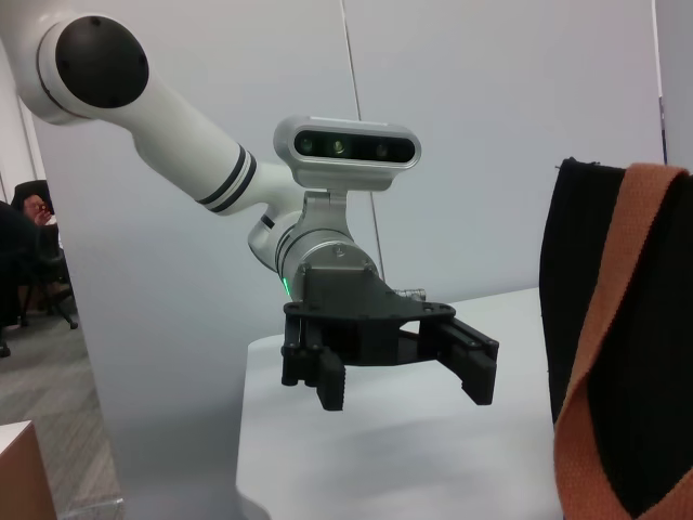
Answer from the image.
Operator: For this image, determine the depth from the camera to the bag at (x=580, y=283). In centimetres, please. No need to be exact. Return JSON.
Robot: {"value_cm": 29}
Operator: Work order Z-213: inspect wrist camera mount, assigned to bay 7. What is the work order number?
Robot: The work order number is Z-213.
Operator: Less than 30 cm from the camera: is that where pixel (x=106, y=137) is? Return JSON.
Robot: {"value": false}
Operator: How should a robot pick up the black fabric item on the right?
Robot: Grip it gently by the strap
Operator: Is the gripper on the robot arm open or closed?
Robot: Open, with nothing held
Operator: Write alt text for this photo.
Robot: A white robot arm with a camera and a black gripper reaches over a white table, with a black fabric item with an orange-brown strap at the right.
